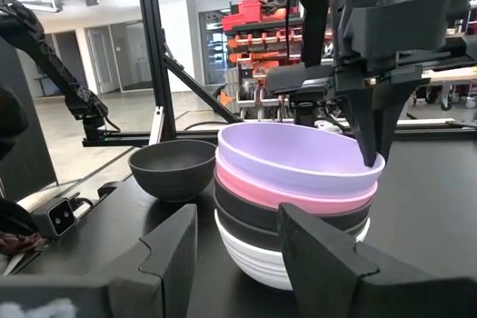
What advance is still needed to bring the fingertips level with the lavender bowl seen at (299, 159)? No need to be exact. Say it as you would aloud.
Twenty-one centimetres

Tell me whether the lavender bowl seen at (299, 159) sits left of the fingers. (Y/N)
N

